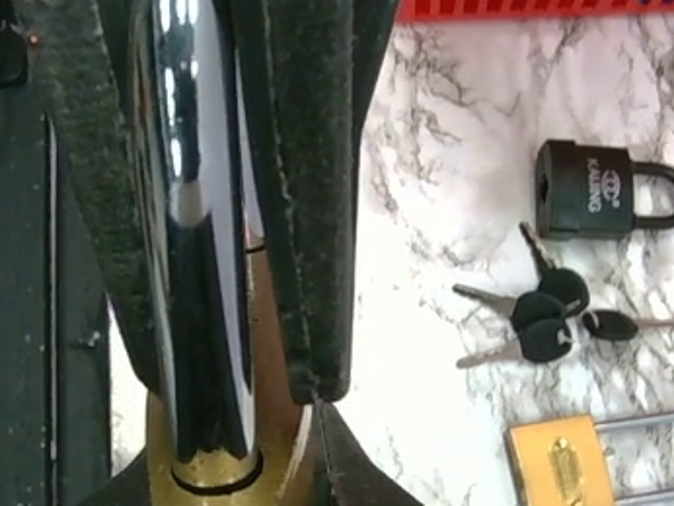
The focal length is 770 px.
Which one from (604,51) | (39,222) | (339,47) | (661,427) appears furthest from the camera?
(604,51)

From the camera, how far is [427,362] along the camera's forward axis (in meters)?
0.435

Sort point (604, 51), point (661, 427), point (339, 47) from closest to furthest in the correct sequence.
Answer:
point (339, 47) → point (661, 427) → point (604, 51)

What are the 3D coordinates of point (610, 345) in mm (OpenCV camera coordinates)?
(154, 53, 439)

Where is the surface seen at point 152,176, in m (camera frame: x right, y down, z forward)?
(-0.015, -0.006, 0.061)

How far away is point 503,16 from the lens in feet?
1.616

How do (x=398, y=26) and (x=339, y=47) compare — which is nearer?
(x=339, y=47)

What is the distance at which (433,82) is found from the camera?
49.2 cm

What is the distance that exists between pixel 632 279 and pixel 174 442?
16.60 inches

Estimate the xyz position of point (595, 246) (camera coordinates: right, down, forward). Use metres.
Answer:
(0.150, -0.003, 0.458)

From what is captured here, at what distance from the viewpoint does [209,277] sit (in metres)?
0.065

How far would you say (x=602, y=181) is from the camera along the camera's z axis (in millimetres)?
442

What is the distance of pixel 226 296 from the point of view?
0.220 feet

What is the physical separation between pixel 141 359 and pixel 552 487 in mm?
373

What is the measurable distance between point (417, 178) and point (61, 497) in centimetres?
27.9

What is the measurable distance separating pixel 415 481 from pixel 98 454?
0.179 meters

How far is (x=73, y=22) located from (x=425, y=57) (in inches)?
18.16

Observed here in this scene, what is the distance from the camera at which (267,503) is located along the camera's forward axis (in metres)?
0.076

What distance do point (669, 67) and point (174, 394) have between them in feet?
1.631

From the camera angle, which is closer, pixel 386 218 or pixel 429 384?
pixel 429 384

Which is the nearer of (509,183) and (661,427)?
(661,427)

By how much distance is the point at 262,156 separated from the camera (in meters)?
0.058

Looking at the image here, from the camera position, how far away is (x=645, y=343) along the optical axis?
0.440m
